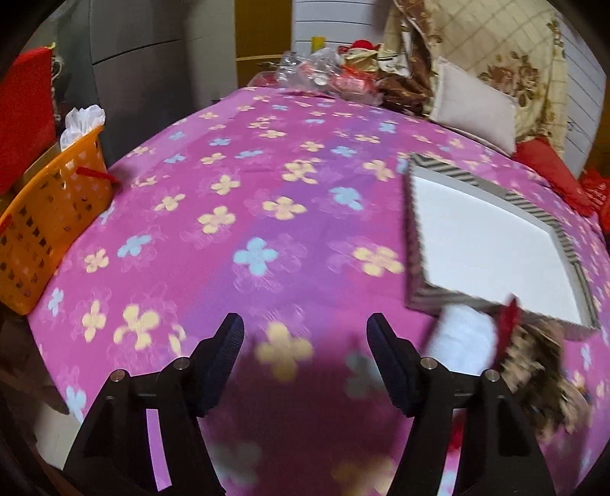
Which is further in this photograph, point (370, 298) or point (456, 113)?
point (456, 113)

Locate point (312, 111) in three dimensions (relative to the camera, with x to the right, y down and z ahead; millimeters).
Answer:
(16, -359, 501)

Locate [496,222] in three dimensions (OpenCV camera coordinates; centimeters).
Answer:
(27.7, -4.9, 25.3)

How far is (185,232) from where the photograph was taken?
0.222 metres

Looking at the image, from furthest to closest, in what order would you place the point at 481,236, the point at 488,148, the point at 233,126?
the point at 488,148, the point at 233,126, the point at 481,236

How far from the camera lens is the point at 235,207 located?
0.812 ft

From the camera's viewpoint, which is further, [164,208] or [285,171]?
[285,171]

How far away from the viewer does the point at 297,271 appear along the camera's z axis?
7.71 inches

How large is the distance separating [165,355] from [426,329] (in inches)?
7.97

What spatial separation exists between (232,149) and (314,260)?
0.264m

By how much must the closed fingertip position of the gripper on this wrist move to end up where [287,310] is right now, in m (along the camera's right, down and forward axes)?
(-0.013, 0.006, 0.043)

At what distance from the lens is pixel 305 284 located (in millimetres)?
188

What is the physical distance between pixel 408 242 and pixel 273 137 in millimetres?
299

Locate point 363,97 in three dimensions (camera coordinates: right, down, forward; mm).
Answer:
(198, -541, 647)

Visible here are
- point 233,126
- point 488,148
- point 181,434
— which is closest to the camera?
point 181,434

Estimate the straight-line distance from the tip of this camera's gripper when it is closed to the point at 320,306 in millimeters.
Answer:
47

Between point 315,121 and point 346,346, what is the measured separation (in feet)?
1.463

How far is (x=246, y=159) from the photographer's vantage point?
0.317 metres

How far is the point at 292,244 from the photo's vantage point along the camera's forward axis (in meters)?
0.215

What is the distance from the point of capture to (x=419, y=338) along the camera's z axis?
15.8 centimetres

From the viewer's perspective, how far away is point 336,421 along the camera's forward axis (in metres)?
0.121

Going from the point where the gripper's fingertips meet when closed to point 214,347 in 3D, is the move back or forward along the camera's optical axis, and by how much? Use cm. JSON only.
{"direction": "back", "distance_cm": 4.7}

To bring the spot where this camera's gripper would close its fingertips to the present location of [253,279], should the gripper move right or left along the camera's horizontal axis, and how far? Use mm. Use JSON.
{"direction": "left", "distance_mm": 42}

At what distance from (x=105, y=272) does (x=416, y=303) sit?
30.1 centimetres

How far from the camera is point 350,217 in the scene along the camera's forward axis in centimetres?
24.2

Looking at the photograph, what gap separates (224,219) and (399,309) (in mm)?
191

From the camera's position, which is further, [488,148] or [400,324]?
[488,148]
